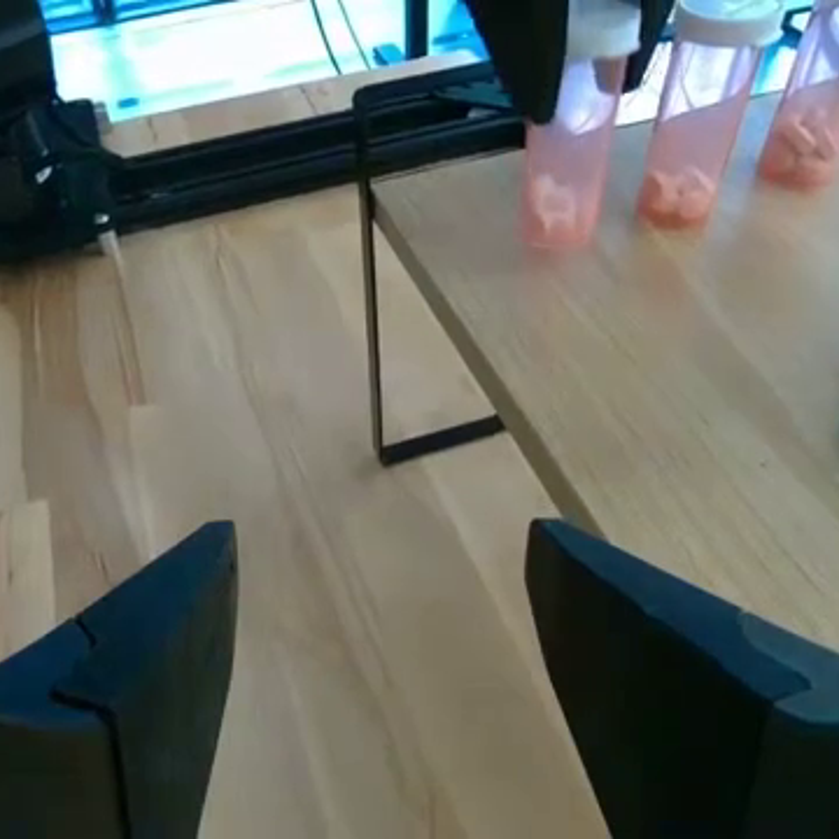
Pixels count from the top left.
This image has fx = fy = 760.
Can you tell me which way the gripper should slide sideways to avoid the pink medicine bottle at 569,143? left
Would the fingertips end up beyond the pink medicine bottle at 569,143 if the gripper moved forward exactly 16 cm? yes
